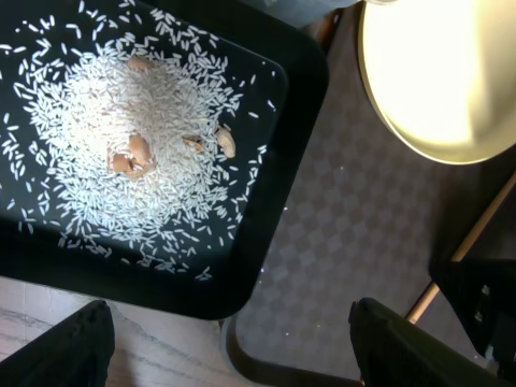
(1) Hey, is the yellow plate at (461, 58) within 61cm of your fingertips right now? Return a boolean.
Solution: True
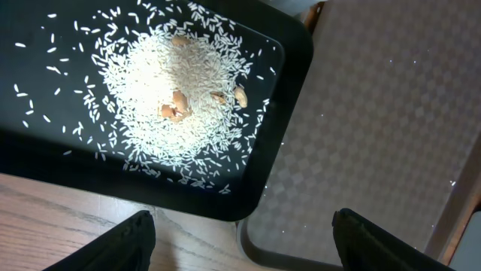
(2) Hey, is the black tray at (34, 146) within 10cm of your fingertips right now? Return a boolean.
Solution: False
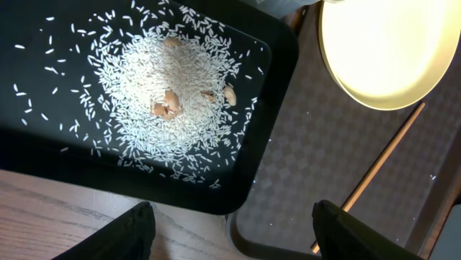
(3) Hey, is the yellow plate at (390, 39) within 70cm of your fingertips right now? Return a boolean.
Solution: True
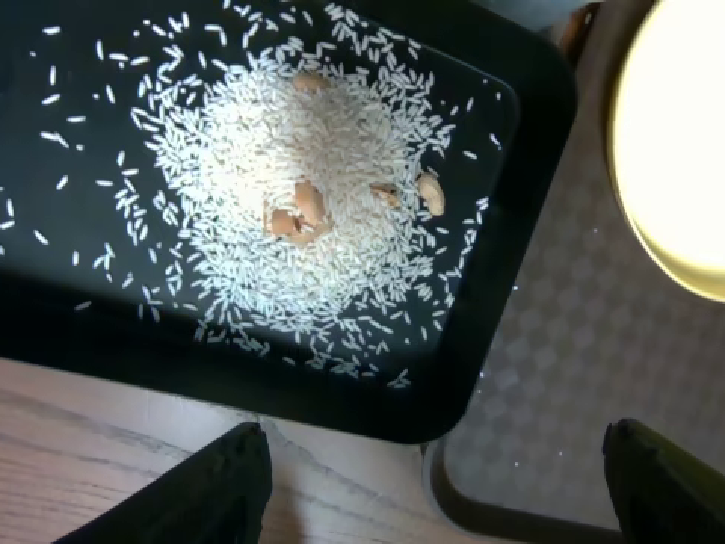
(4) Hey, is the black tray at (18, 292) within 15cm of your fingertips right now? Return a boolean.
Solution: False
